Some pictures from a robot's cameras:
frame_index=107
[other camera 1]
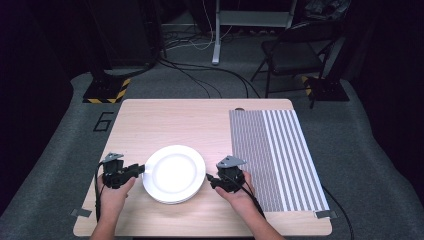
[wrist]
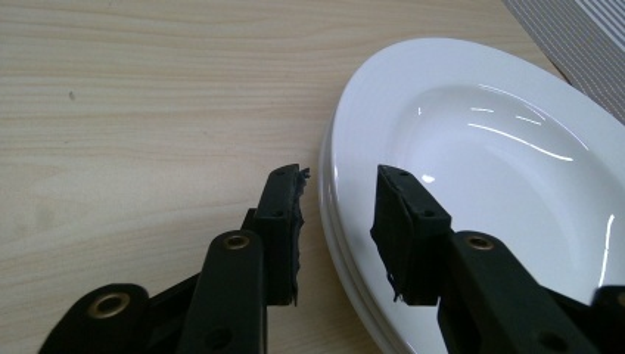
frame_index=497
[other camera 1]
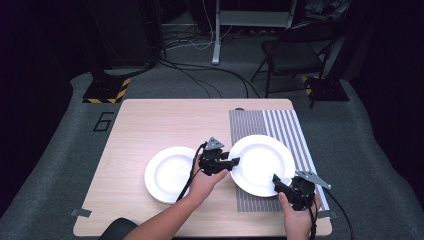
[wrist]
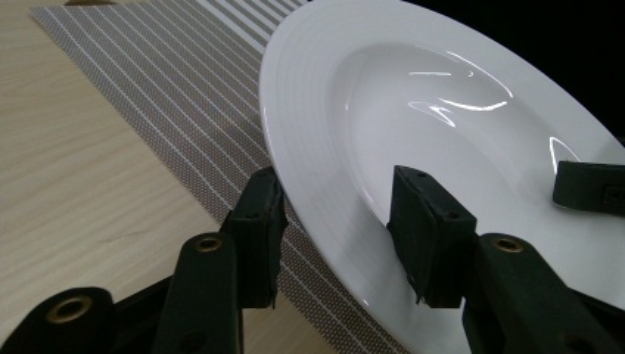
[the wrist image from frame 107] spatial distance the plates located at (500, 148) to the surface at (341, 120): 125 millimetres
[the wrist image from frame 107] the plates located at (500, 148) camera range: 211 millimetres
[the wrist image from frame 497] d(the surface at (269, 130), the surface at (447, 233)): 56 millimetres
